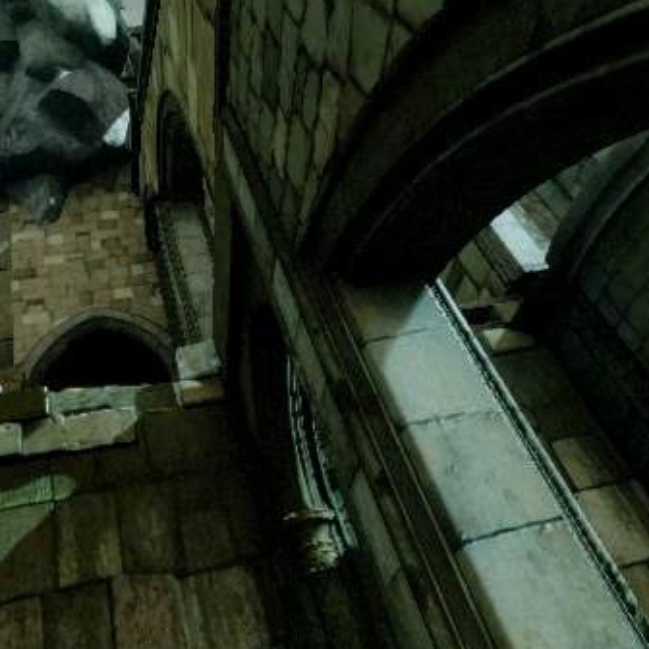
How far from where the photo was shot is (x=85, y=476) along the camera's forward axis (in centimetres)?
616

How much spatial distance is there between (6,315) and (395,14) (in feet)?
46.8

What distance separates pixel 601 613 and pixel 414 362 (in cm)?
128

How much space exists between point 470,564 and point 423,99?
1742mm

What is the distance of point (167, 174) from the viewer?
34.9 ft

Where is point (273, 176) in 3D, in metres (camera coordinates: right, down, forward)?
(-0.34, -0.91, 3.94)

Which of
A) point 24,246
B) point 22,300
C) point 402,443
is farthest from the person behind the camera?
point 24,246

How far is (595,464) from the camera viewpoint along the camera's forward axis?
7297 mm

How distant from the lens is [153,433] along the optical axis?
663cm

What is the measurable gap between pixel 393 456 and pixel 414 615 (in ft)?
2.21

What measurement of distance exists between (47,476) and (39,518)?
478mm

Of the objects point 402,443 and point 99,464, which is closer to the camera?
point 402,443

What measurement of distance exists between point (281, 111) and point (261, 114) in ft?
1.46

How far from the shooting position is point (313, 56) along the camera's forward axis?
302cm

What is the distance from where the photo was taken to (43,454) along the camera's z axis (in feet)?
20.1

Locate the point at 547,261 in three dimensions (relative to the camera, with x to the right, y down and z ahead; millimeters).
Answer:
(2761, -757, 8472)

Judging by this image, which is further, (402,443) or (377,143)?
(402,443)

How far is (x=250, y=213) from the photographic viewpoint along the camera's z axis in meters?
4.43

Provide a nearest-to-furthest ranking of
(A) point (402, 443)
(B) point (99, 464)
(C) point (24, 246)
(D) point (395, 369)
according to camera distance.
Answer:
(A) point (402, 443), (D) point (395, 369), (B) point (99, 464), (C) point (24, 246)

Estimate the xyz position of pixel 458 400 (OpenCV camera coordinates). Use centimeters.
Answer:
(61, 37, 300)

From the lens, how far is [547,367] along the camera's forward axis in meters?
8.17

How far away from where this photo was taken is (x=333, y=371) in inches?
125

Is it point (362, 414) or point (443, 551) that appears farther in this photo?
point (362, 414)
